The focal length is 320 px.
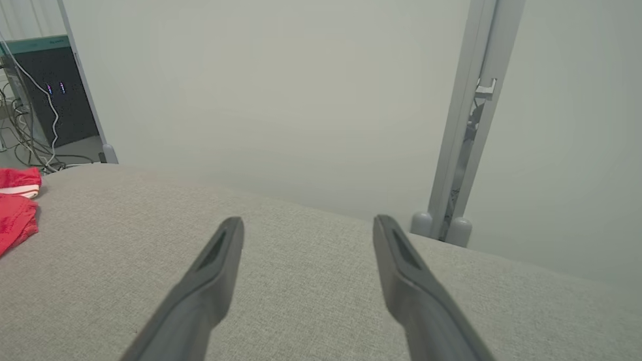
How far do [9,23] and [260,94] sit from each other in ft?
8.702

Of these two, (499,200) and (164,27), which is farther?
(164,27)

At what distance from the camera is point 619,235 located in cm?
54.0

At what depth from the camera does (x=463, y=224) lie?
2.118 ft

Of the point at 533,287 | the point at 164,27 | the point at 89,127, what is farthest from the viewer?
the point at 89,127

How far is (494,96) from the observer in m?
0.541

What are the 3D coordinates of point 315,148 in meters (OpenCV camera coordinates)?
(-0.014, -0.069, 0.705)

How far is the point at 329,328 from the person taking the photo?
0.251 meters

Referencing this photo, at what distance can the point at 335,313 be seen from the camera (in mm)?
265

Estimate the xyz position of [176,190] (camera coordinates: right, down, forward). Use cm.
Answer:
(-21.7, 1.5, 47.0)

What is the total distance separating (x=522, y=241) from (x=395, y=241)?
2.086 feet

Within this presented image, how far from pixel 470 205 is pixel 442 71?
0.843ft

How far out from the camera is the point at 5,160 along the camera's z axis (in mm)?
1493

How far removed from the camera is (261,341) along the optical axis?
0.781ft

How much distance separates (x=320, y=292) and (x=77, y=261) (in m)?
0.251

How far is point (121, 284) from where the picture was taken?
0.285 meters

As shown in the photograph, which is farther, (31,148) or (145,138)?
(31,148)

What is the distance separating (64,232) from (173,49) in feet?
1.765

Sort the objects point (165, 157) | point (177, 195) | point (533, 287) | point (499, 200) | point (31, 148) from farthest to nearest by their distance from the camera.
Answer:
point (31, 148) → point (165, 157) → point (499, 200) → point (177, 195) → point (533, 287)

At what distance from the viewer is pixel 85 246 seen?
33.5 cm

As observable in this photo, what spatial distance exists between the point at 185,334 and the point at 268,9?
66.3 cm

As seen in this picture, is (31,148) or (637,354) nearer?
(637,354)

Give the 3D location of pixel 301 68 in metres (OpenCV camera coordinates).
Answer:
(-0.040, -0.219, 0.643)
